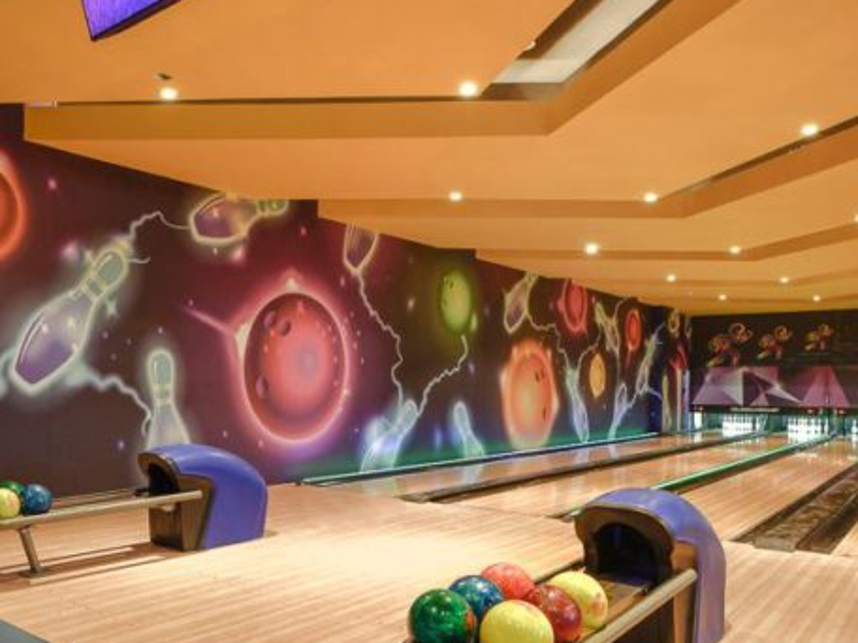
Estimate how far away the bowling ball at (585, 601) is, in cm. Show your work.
Endpoints: (559, 572), (602, 627)
Actual size: about 19.6 cm
Size in the image = sqrt((602 - 559)^2 + (627 - 572)^2) = 70 px
Focal length: about 800 px
Distance from the camera = focal length * actual size / size in the image = 800 * 19.6 / 70 = 224.0 cm
